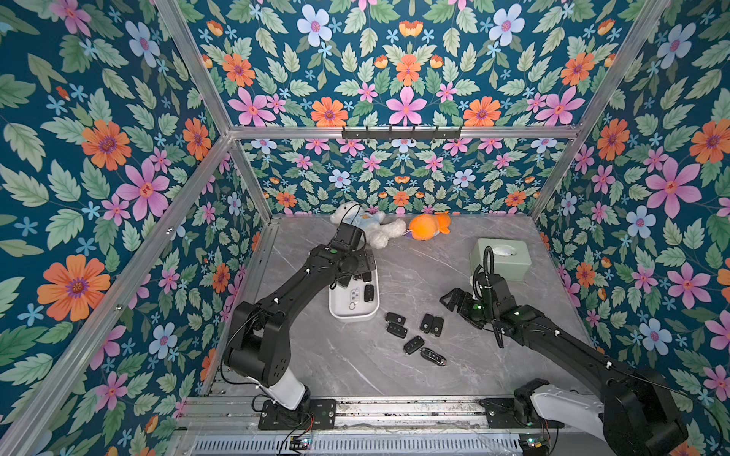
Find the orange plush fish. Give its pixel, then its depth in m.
(421, 226), 1.087 m
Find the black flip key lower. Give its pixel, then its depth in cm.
(416, 344), 86.0 cm
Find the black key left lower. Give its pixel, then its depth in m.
(397, 330), 0.887 m
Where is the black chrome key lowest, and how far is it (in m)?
(433, 357), 0.832 m
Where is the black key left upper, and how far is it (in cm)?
(390, 317), 92.1 cm
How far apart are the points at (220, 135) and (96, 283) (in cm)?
58.1
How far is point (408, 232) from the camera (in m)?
1.092
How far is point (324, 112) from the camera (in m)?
0.908
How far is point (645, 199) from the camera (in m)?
0.737
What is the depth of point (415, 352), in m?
0.856
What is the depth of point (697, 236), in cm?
61.4
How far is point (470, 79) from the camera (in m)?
0.833
